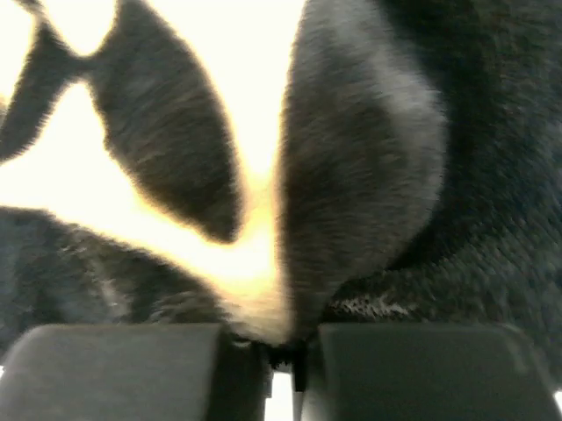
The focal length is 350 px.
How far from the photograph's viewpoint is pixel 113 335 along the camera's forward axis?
1.34 inches

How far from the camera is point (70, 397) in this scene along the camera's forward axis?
0.099 feet

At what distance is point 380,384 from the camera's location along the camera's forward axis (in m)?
0.031

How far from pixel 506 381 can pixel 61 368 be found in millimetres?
41

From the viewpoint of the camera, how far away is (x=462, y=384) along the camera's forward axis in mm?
31

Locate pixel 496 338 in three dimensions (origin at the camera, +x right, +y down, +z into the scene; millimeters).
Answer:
(21, 12, 34)

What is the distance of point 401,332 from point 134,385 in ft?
0.084

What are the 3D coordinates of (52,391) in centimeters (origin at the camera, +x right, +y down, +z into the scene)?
(-2.1, 1.6, 3.1)

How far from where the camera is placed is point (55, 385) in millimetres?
31

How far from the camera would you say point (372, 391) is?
0.031 metres

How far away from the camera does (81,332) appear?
34 mm

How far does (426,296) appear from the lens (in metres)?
0.102

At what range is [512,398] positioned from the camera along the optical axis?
0.030 m

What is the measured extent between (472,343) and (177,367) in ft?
0.093

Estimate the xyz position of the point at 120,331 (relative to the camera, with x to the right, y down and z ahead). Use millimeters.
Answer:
(-17, 12, 34)

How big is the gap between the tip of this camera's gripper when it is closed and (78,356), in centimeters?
11.8
